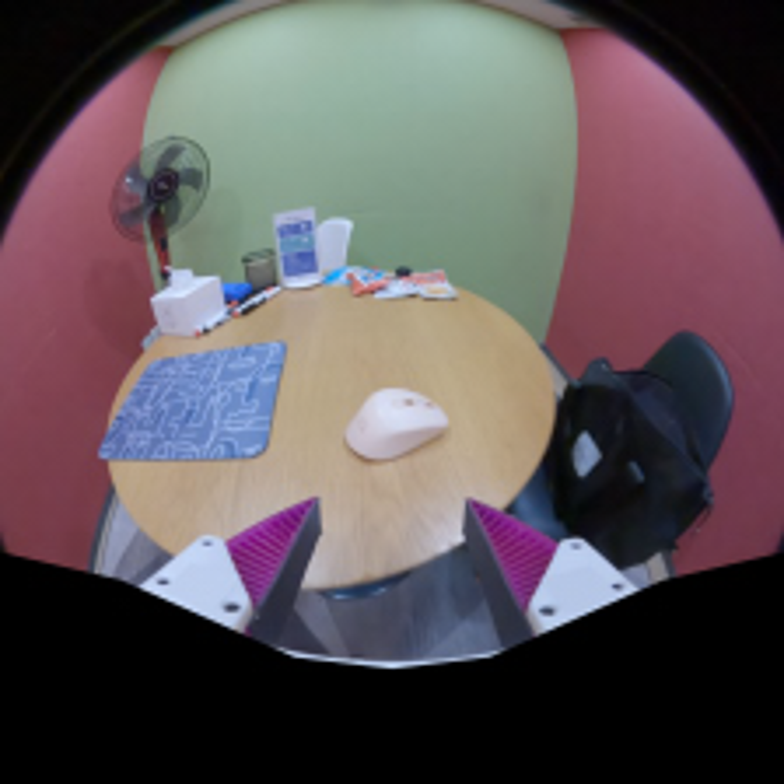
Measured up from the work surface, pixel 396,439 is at 2.5 centimetres.
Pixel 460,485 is 0.0 centimetres above the work surface.
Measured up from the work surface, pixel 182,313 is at 5.6 centimetres.
